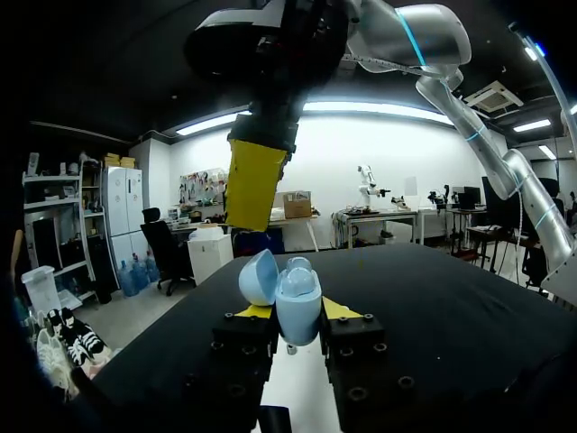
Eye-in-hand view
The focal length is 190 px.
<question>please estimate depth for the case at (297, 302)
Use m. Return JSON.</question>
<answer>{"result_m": 0.08}</answer>
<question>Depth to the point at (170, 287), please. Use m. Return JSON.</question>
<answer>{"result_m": 1.94}</answer>
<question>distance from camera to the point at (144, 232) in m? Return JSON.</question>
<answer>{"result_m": 1.68}</answer>
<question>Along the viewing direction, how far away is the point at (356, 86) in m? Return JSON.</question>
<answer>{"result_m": 2.32}</answer>
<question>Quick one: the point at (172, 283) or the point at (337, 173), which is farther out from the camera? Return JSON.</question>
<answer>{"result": "point at (337, 173)"}</answer>
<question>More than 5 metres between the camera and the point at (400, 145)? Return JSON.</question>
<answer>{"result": false}</answer>
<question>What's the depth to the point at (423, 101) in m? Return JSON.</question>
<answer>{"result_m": 2.20}</answer>
